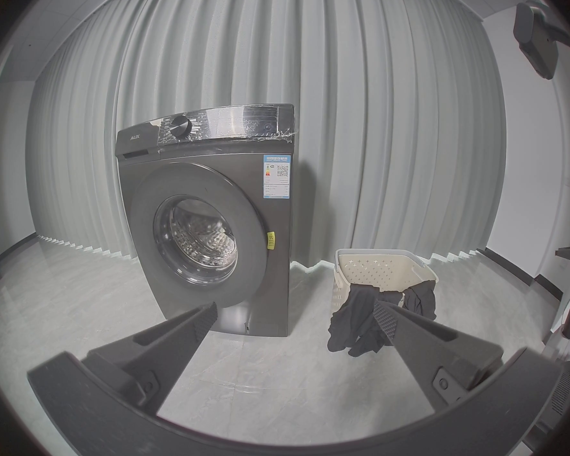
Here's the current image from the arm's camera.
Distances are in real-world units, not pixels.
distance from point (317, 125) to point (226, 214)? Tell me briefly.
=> The Euclidean distance from point (317, 125) to point (226, 214) measures 73.4 cm.
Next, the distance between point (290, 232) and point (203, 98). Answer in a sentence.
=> The real-world distance between point (290, 232) and point (203, 98) is approximately 96.3 cm.
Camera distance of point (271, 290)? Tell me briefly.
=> By my estimate, point (271, 290) is 54.3 cm from the camera.
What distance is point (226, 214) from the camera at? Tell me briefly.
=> By my estimate, point (226, 214) is 42.0 cm from the camera.
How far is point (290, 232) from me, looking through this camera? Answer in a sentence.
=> The estimated depth of point (290, 232) from the camera is 46.8 cm.
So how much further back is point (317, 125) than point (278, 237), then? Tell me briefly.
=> The range offset of point (317, 125) beyond point (278, 237) is 34.4 cm.
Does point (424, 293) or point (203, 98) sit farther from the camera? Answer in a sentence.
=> Of point (424, 293) and point (203, 98), the one farther from the camera is point (203, 98).
